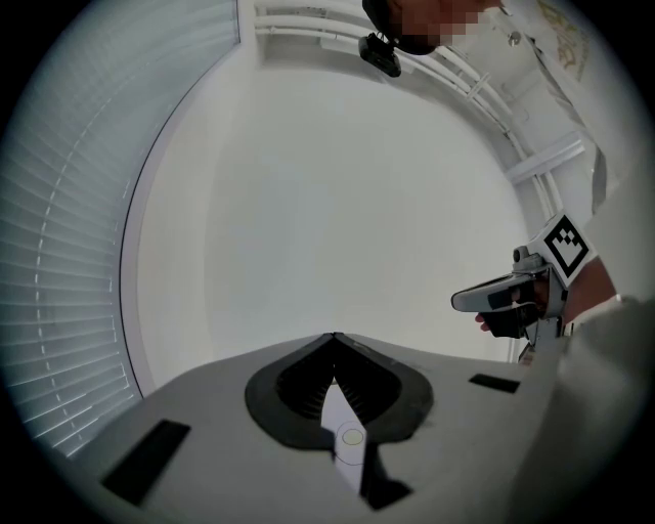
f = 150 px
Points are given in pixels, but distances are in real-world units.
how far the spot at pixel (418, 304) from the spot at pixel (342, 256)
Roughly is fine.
about 36cm
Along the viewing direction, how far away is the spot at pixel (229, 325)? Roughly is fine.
about 43cm
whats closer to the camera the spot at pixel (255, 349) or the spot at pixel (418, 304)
the spot at pixel (255, 349)
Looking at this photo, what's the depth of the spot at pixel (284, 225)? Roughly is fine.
about 51cm
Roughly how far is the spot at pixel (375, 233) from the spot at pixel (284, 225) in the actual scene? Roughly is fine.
about 33cm
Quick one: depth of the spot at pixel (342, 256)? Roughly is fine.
about 52cm
